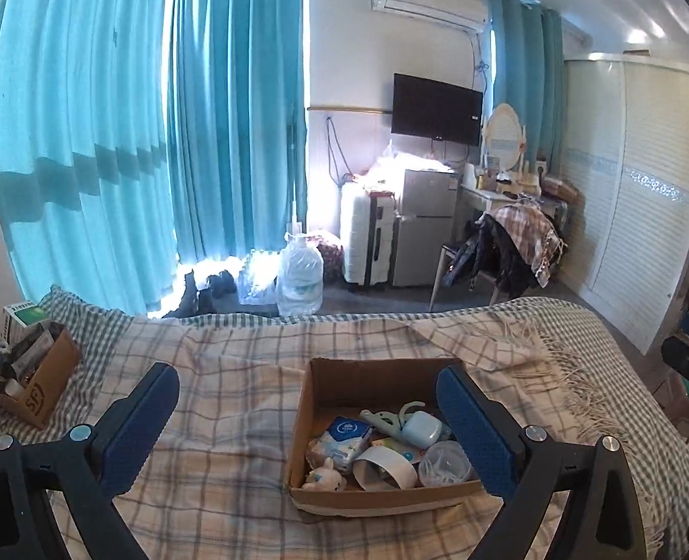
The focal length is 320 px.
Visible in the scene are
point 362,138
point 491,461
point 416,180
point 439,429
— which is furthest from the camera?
point 362,138

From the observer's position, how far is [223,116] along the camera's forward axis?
1.836 meters

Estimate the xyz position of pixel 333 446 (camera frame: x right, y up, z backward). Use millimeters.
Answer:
(-9, -208, -356)

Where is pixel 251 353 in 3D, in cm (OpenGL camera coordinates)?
(-16.7, -13.5, -54.5)

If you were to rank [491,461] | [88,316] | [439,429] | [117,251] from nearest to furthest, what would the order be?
[491,461] → [439,429] → [88,316] → [117,251]

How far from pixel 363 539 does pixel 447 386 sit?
0.334 m

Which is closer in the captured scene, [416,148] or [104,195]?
[104,195]

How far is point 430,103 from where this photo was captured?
1913mm

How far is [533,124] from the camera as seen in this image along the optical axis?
2078mm

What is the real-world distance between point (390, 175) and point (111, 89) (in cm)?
169.8

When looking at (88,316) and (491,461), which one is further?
(88,316)

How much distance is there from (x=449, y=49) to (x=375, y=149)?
1.029 metres

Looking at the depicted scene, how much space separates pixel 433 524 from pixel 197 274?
2.126m

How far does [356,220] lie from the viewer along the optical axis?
187.2cm

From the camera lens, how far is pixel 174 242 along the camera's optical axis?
198.5 centimetres

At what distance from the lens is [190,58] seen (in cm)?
157.1

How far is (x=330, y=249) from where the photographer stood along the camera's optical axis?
6.700 ft

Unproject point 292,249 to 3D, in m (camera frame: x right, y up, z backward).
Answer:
(-0.284, 0.168, -1.703)

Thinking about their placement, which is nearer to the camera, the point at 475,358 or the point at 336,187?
the point at 475,358

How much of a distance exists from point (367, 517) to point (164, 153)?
84.15 inches

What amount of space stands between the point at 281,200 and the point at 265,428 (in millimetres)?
1999

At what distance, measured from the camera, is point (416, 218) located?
1934 mm

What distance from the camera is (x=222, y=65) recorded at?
1.666 metres
